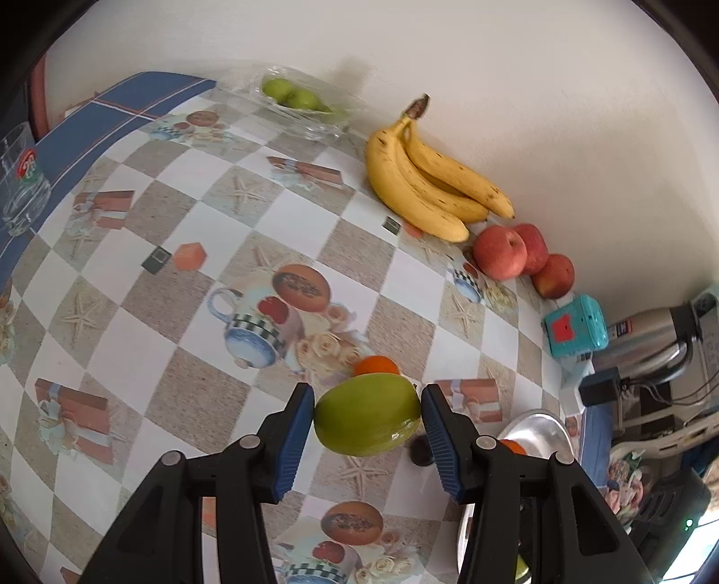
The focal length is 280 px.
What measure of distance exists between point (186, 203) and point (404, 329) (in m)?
0.240

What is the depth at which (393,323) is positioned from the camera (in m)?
0.249

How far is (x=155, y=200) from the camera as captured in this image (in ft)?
0.629

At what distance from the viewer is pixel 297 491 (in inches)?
6.57

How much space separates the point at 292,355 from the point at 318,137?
236 mm

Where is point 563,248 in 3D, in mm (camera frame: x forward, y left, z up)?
(398, -364, 124)

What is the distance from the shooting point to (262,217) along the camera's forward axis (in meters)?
0.233

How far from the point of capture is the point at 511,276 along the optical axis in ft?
1.032

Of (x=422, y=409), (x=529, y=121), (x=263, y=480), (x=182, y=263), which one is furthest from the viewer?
(x=529, y=121)

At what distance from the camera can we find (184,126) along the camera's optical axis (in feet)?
0.770

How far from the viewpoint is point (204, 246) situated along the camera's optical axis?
20.3 cm

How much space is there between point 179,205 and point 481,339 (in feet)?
1.118

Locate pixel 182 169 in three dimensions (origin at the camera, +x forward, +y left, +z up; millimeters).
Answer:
(211, 189, 152)

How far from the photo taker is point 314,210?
0.260 metres

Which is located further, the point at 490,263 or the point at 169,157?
the point at 490,263

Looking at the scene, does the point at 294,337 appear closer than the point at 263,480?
No

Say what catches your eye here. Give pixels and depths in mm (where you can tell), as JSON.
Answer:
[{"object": "glass bowl", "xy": [314, 126]}, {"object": "green fruit", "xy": [367, 414], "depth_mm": 107}, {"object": "drinking glass", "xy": [22, 179]}]
